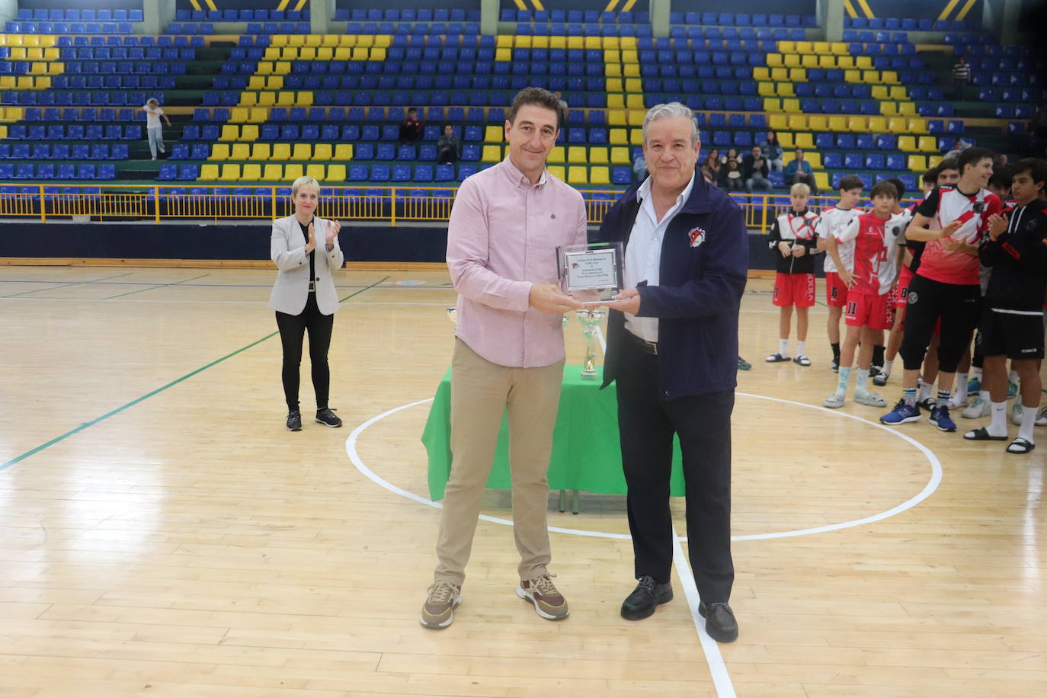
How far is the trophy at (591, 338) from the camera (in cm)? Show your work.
Edges: (590, 310), (590, 380)
Real size ≈ 34.0 cm
Size in pixels = 380 − 310 = 70 px
Focal length ≈ 850 px
Distance = focal length × real size ÷ size in pixels = 850 × 34.0 ÷ 70 = 412.9 cm
